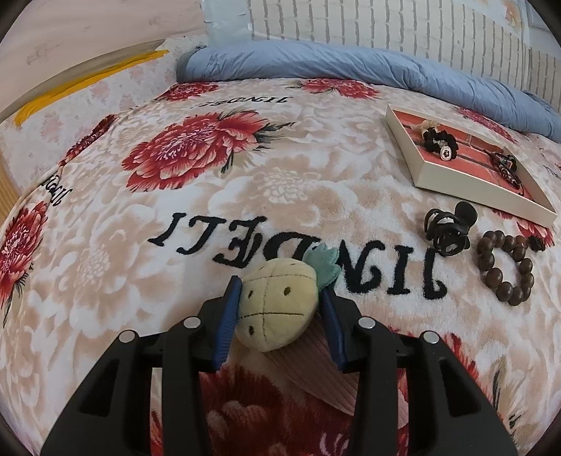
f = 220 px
- From the camera's point of view, is the black scrunchie at [440, 140] more than 0.4 meters away? True or false?
- false
- camera to point [203, 208] longer than camera to point [127, 124]? True or false?
- false
- Work out how far the rolled blue quilt at [351, 64] is from the camera's viewpoint. [m]
- Roughly 0.613 meters from the viewpoint.
- Compared with point [359, 51], is point [247, 334] farther from the camera? True or false?
- false
- does the camera sit more than 0.075 meters from point [168, 269]
True or false?
- true
